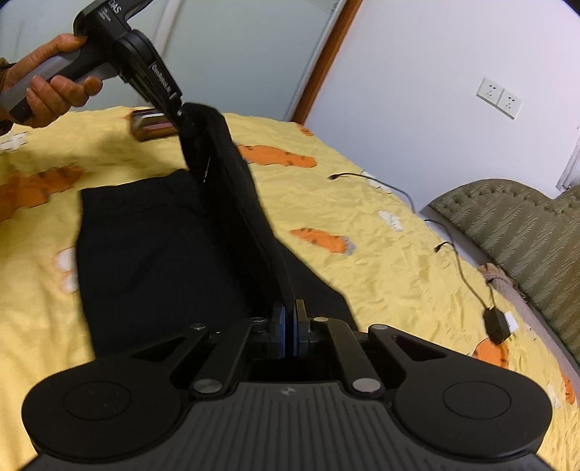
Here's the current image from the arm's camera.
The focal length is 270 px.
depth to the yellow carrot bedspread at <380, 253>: 42.3 cm.
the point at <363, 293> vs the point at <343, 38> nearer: The point at <363, 293>.
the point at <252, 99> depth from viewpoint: 106.3 cm.
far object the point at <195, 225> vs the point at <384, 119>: The point at <384, 119>.
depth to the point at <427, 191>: 96.4 cm.
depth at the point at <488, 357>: 31.8 cm.
